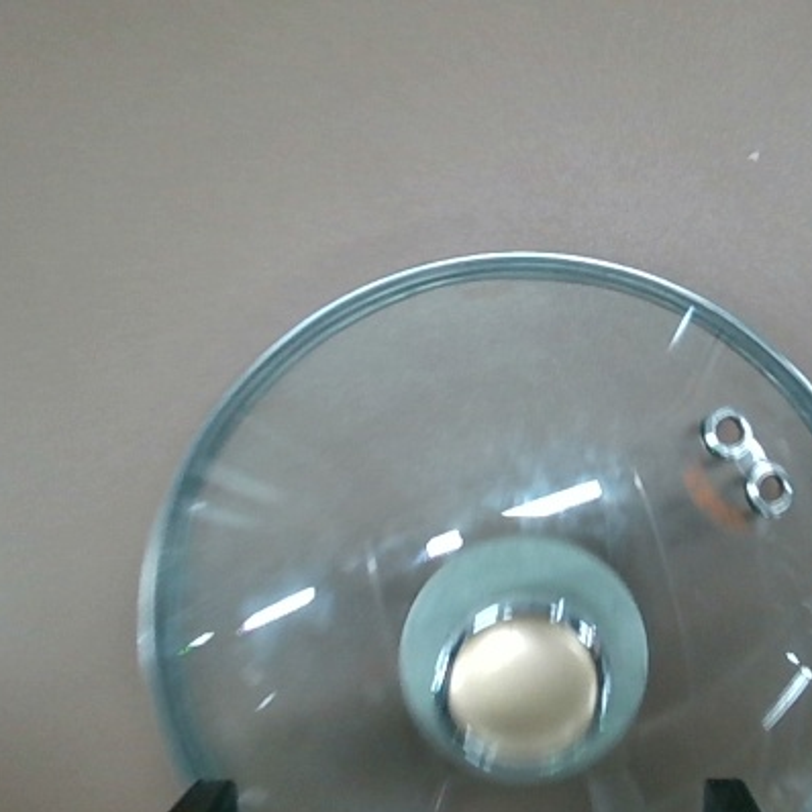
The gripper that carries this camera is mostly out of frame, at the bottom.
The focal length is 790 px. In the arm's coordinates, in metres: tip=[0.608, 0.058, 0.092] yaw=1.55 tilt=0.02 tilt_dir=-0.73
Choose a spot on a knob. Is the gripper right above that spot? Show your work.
Knob: pixel (521, 684)
Going straight down, the gripper lands at: (484, 722)
Offset right in the image: about 0.010 m
Offset up in the image: about 0.010 m
Image right, in the arm's axes = (cos(yaw), sin(yaw)) = (cos(1.55), sin(1.55)) = (0.021, 1.000)
Image up, in the arm's axes = (-sin(yaw), cos(yaw)) = (-1.000, 0.021)
Move = offset right * image right + offset up * image up = 0.010 * (0.021, 1.000) + 0.010 * (-1.000, 0.021) = (-0.010, 0.010) m
Target = tip + move = (0.608, 0.058) + (-0.010, 0.010) = (0.598, 0.068) m
Length of the move = sqrt((-0.010)^2 + 0.010^2) = 0.014 m
Lined up (within 0.02 m)? 0.014 < 0.02, so yes
